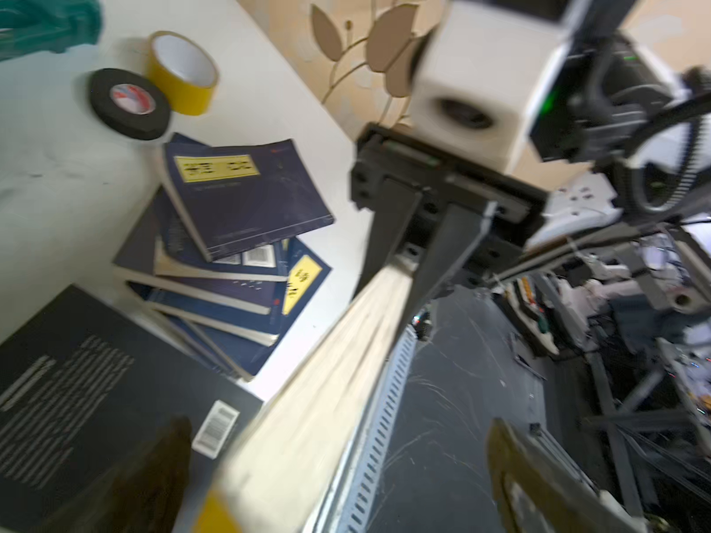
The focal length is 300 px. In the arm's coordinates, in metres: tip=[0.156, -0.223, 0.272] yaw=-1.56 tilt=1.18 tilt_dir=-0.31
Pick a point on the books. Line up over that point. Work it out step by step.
Books: pixel (236, 208)
Spot straight below the gripper: (339, 433)
Gap right in the image: about -0.012 m
Gap up in the image: about 0.227 m
Image right, in the arm's axes = (cos(yaw), sin(yaw)) = (cos(-1.56), sin(-1.56)) = (0.011, -1.000)
Image up, in the arm's axes = (-sin(yaw), cos(yaw)) = (1.000, 0.011)
Move = gap right * image right + gap up * image up = -0.012 * (0.011, -1.000) + 0.227 * (1.000, 0.011) = (0.227, 0.014) m
Goal = tip + move = (0.156, -0.223) + (0.227, 0.014) = (0.383, -0.209) m
Distance to move = sqrt(0.227^2 + 0.014^2) = 0.227 m
Lined up before moving (within 0.02 m)? 0.227 >= 0.02, so no
